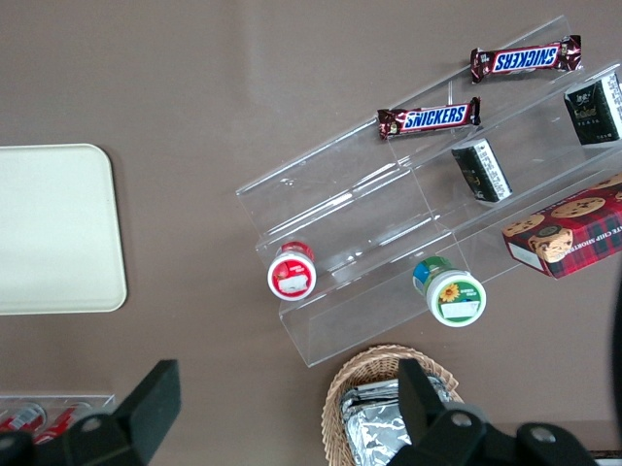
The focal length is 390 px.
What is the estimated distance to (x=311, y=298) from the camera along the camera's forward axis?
50.9cm

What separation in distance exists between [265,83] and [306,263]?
0.286 metres

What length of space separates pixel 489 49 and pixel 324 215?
32.2 cm

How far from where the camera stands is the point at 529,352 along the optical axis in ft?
2.006

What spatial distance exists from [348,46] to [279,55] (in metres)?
0.096

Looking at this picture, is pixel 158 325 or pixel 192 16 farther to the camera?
pixel 158 325

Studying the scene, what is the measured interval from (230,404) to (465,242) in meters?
0.446

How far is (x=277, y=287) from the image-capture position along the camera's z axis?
40.7 centimetres

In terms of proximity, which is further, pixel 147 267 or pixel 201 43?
pixel 147 267

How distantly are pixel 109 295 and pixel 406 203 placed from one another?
47.5cm

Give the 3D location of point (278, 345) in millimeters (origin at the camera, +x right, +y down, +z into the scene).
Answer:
(-61, 183, 612)

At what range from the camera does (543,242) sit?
35.6cm

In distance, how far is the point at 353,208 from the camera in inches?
22.47

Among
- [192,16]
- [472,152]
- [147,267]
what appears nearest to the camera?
[472,152]

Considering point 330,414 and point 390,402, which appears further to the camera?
point 330,414

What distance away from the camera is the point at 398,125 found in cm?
51.1

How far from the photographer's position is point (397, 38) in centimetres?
52.9

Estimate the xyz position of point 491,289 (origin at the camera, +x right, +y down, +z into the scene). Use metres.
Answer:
(0.266, 0.091, 0.590)

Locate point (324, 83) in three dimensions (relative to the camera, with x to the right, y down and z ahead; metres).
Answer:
(0.010, -0.206, 0.540)

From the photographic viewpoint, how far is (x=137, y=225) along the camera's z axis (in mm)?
578

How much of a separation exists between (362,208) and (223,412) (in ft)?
1.320

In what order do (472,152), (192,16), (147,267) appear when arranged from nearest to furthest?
(472,152), (192,16), (147,267)

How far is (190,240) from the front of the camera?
0.581 metres
